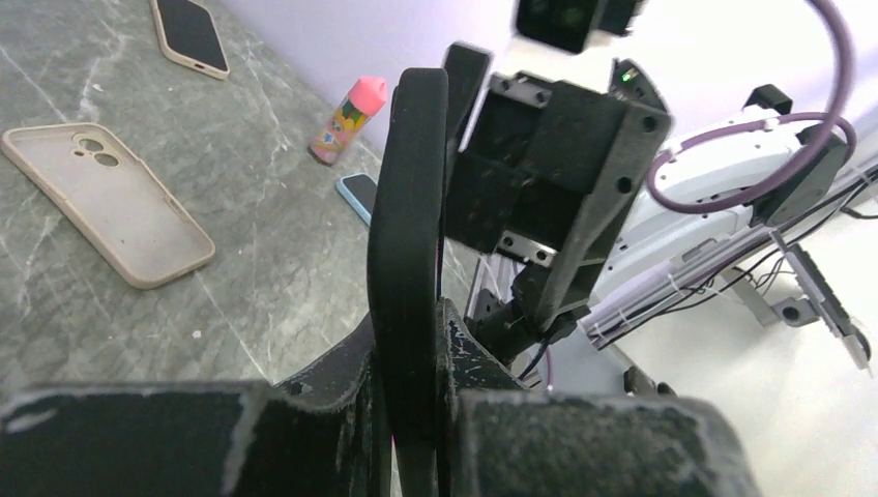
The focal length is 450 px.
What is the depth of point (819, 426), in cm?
113.7
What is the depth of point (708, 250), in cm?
76.2
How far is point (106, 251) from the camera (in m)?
0.314
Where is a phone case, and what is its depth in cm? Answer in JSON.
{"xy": [355, 191], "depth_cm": 59.0}
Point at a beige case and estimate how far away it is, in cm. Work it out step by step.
Position in the image: (105, 202)
Edge pixels: (43, 125), (185, 274)
Apparent size = sqrt((185 - 43)^2 + (274 - 125)^2) = 206 px
True size: about 15.6 cm
Distance from the camera = focal length * true size / apparent size = 450 * 15.6 / 206 = 34.1 cm
